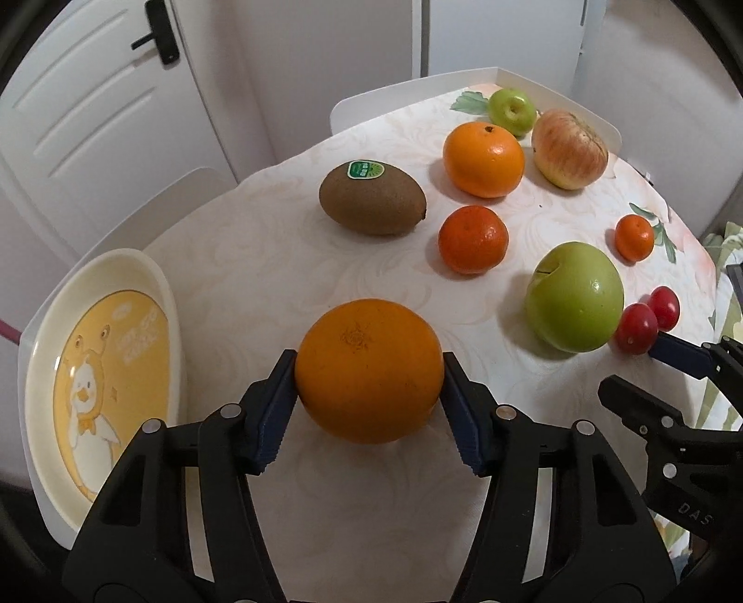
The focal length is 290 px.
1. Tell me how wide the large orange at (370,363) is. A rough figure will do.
Edge to edge, the large orange at (370,363) spans 5cm.
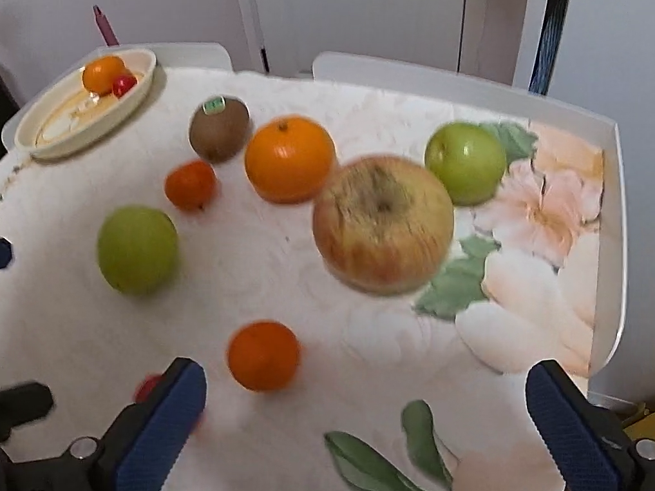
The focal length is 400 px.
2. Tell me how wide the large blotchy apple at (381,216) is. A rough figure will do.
Edge to edge, the large blotchy apple at (381,216) spans 7cm.
